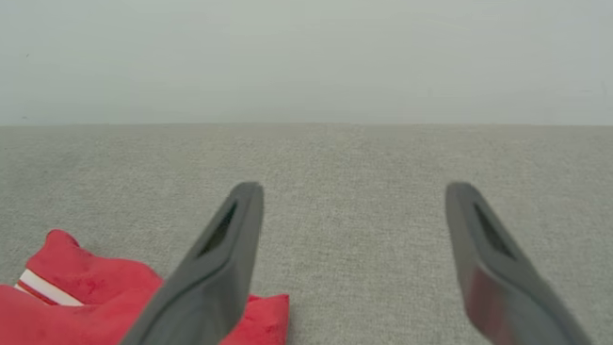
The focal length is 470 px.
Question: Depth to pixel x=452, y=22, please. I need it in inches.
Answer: The depth is 22.9 in.

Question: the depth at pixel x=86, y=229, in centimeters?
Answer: Estimated at 39.1 cm.

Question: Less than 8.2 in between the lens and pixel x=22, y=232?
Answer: no

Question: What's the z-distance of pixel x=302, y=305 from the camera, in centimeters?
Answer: That's 29.4 cm.

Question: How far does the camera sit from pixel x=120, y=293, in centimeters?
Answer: Its depth is about 30.3 cm.

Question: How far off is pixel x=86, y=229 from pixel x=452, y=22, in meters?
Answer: I'd say 0.478 m.

